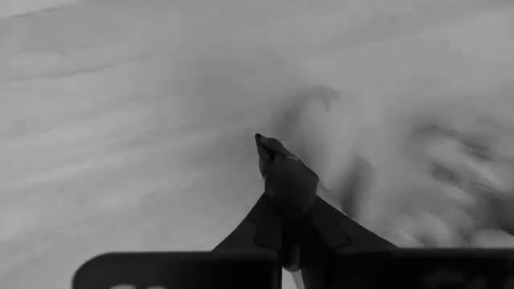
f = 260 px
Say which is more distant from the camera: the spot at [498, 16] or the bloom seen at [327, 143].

spot at [498, 16]

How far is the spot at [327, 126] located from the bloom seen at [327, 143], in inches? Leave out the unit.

0.3

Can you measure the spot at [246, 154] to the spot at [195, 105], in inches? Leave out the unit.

1.4

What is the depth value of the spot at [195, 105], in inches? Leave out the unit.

5.0

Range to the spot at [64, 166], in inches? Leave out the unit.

4.8

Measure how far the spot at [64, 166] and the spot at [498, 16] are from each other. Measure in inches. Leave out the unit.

9.8

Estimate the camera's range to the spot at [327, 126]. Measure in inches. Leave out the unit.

5.2

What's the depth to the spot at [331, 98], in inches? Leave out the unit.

5.3

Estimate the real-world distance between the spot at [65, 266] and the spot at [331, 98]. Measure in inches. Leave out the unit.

6.5

